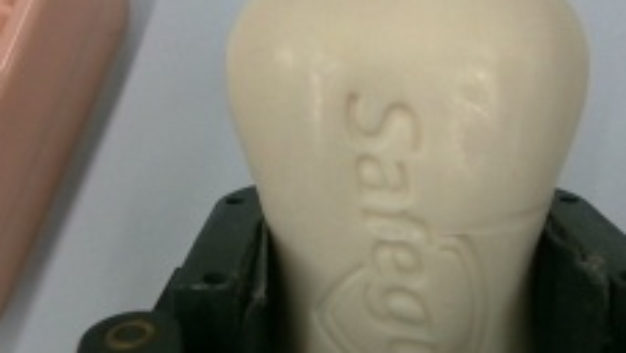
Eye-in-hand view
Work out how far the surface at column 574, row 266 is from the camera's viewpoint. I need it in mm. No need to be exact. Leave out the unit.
77
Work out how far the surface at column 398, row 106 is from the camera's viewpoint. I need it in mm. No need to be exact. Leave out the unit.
76
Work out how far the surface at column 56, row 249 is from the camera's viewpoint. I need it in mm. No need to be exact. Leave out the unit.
169
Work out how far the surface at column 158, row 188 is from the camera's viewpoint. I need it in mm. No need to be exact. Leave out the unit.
167
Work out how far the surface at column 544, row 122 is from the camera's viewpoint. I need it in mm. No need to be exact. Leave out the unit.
78
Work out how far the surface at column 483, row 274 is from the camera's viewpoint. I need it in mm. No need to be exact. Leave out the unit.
81
